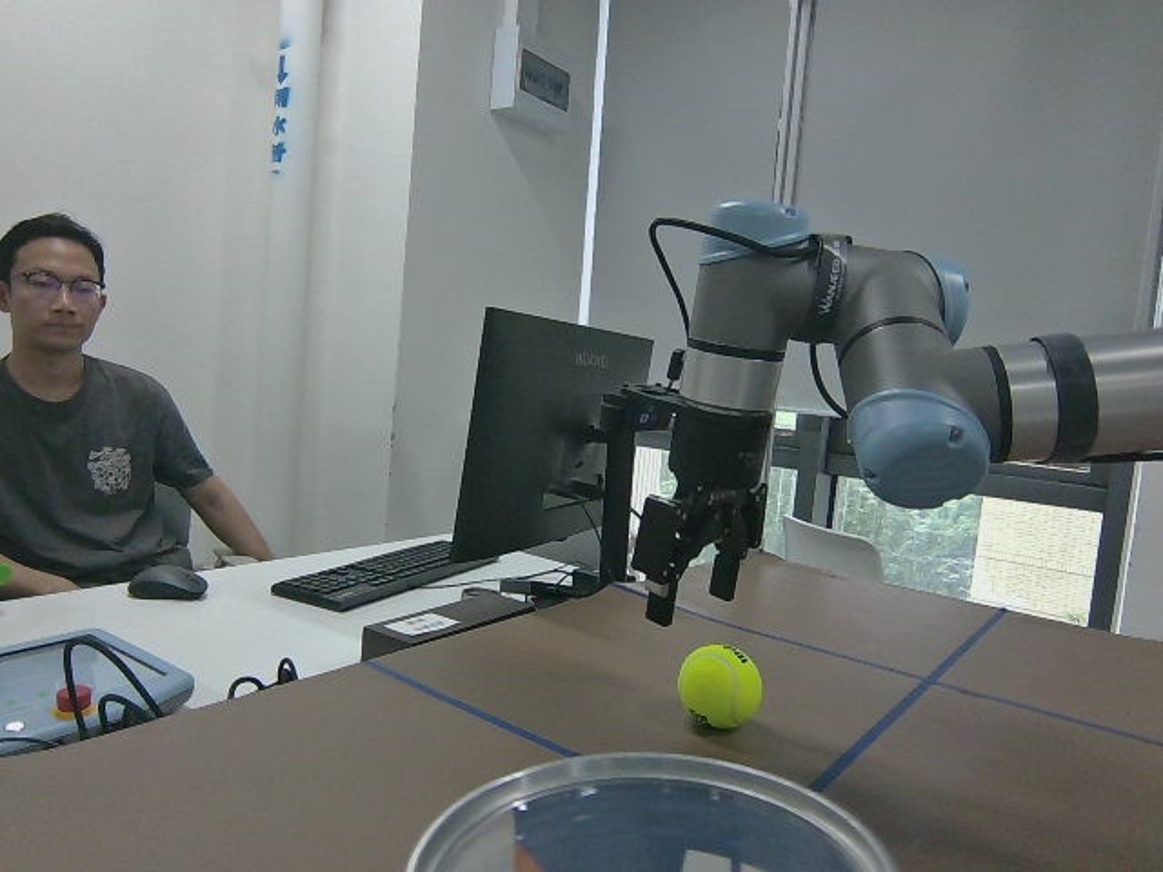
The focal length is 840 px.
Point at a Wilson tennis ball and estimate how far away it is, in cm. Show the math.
Location: (720, 685)
Endpoints: (678, 687), (762, 687)
Apparent size = 762 - 678 = 84 px
Actual size ~ 6.7 cm
Distance = focal length * actual size / apparent size = 840 * 6.7 / 84 = 67.0 cm
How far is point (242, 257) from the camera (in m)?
2.584
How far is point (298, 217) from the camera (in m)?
2.523
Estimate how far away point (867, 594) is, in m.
1.175
